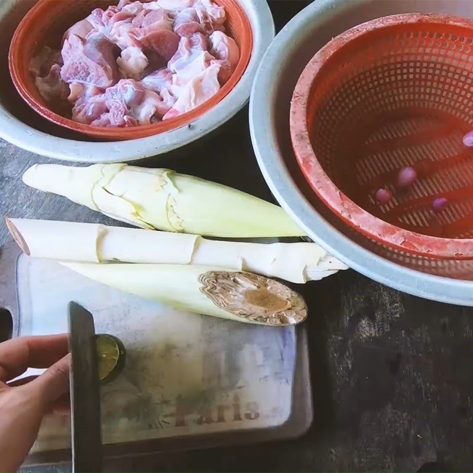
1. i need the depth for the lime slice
62.5 centimetres
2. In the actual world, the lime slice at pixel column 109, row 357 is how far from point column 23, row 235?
12.7 centimetres
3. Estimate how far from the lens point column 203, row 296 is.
62.5 centimetres
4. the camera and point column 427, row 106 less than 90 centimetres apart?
yes
